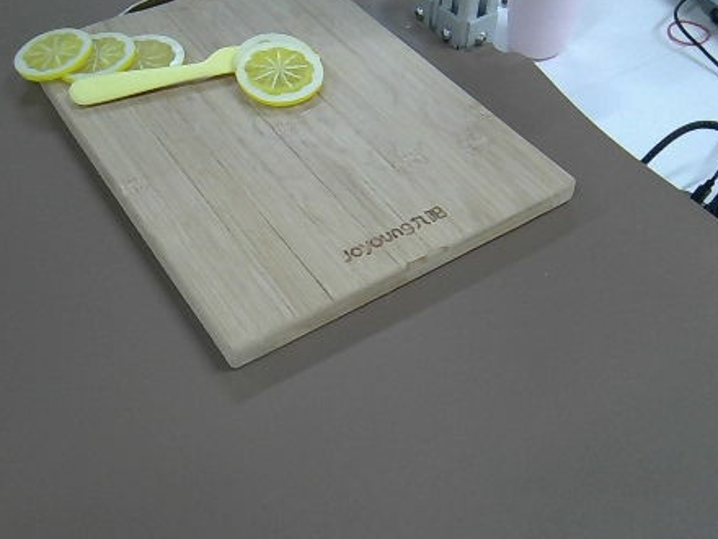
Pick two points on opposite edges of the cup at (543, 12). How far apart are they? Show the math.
True span ~ 6.5 cm
Endpoints: (508, 12), (580, 12)
Apparent span = 580 - 508 = 72 px
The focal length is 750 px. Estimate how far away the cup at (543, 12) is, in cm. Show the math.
Depth = focal length * true span / apparent span = 750 * 6.5 / 72 = 67.7 cm
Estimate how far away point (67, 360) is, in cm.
41.0
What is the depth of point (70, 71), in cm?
52.5
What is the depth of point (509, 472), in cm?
36.3
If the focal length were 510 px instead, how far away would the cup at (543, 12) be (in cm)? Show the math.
Depth = focal length * true span / apparent span = 510 * 6.5 / 72 = 46.0 cm
